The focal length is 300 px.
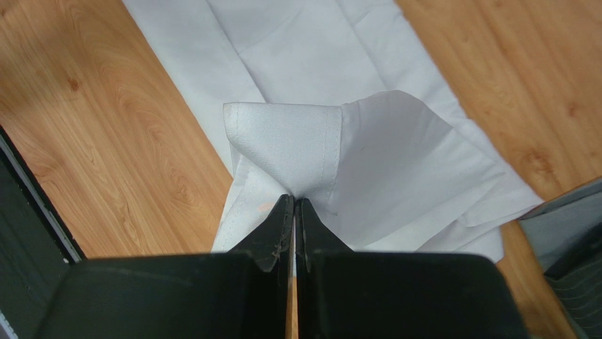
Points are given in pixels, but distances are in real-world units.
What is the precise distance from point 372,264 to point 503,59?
418 mm

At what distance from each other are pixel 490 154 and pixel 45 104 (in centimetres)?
55.9

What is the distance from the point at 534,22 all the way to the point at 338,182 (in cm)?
36.5

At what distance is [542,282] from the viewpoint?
1.192 feet

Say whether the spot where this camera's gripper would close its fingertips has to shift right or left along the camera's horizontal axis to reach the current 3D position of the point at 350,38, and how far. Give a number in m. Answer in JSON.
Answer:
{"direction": "right", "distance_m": 0.065}

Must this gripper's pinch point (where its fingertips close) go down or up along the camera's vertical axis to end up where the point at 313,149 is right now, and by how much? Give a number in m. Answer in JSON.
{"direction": "up", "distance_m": 0.026}

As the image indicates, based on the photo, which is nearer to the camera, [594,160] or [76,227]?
[594,160]

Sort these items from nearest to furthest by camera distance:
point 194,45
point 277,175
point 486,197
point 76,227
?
1. point 277,175
2. point 486,197
3. point 194,45
4. point 76,227

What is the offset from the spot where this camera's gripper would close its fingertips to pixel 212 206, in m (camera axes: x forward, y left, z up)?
(0.237, 0.108, -0.032)

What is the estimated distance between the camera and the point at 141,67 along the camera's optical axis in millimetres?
383

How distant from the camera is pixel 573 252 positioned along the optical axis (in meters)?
0.329

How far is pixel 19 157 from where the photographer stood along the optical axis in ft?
1.319

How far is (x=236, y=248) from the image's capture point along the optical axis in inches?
3.32

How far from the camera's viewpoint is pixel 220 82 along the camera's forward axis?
368 mm

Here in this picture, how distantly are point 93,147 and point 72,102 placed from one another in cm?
6.4

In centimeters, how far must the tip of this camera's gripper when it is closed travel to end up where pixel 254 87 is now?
25.2

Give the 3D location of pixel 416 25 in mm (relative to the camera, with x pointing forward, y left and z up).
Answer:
(357, -142, 170)

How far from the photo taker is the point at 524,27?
34.8cm

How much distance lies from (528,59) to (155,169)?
472 millimetres

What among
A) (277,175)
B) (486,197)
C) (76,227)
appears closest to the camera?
(277,175)

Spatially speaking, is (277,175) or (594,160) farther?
(594,160)

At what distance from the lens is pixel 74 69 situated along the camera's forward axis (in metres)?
0.389

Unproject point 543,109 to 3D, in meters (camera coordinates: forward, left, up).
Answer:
(0.352, -0.289, 0.069)

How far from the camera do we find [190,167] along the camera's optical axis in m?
0.386

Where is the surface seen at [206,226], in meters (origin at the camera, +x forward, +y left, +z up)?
(0.389, 0.116, -0.075)

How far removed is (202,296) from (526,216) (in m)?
0.429
